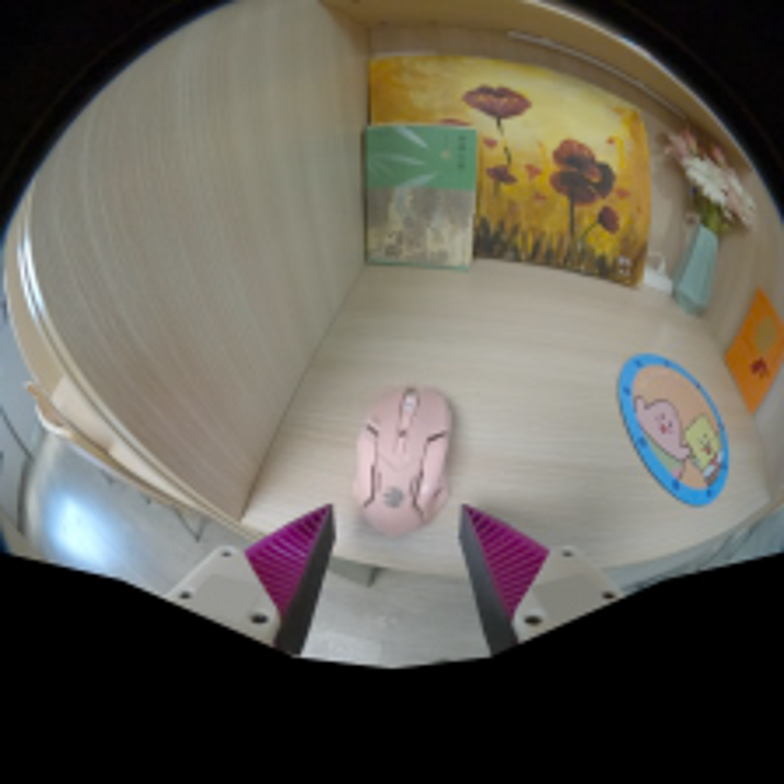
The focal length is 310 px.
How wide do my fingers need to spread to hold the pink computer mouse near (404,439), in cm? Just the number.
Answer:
5.7
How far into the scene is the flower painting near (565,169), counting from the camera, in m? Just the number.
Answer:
0.324
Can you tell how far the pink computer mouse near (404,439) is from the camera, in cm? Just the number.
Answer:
20.7
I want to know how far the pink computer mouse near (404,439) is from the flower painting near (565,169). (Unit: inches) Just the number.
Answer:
19.0
